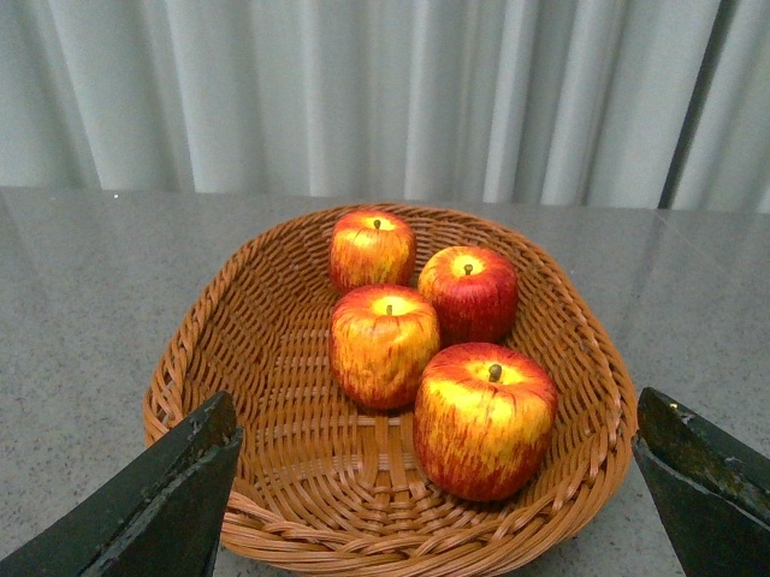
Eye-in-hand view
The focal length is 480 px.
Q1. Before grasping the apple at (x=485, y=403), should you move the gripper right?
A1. yep

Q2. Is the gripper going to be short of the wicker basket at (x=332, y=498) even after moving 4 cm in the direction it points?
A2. yep

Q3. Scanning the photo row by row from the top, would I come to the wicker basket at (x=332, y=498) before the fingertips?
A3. nope

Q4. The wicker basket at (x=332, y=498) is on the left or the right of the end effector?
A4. left

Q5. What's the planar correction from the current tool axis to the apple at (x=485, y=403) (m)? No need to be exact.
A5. right 0.03 / down 0.07

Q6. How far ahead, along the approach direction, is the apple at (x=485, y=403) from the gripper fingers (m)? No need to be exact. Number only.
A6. 0.07

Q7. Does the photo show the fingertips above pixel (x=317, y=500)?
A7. yep

